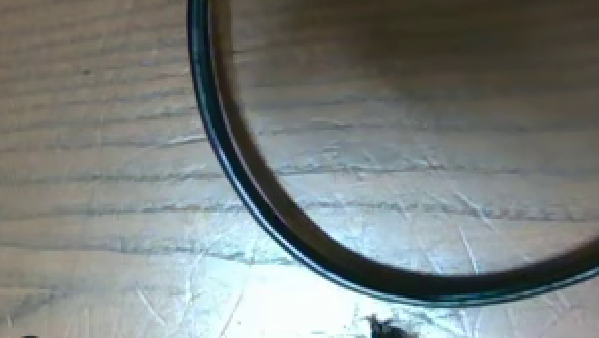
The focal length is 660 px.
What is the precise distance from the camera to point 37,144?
0.160 m

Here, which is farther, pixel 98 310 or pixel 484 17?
pixel 98 310

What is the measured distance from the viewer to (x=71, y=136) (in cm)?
15.9

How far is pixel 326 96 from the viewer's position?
0.148m

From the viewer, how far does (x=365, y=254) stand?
0.155 metres

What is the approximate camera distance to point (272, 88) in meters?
0.149

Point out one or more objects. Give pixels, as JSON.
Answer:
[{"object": "thick black robot wire", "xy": [466, 284]}]

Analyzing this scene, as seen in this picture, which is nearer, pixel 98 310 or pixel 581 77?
pixel 581 77

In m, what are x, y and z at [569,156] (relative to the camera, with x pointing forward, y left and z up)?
(0.144, -0.054, 0.002)

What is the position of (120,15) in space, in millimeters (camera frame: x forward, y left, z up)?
(150, 42, 36)

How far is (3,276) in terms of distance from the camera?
6.74 inches

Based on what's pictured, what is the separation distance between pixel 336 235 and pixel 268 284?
0.021 m

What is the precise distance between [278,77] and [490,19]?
1.77 inches

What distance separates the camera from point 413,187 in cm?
15.0

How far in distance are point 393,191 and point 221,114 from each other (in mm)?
42

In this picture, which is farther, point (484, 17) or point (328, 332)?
point (328, 332)

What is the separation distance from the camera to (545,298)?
0.152 m

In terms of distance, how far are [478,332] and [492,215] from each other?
28 mm
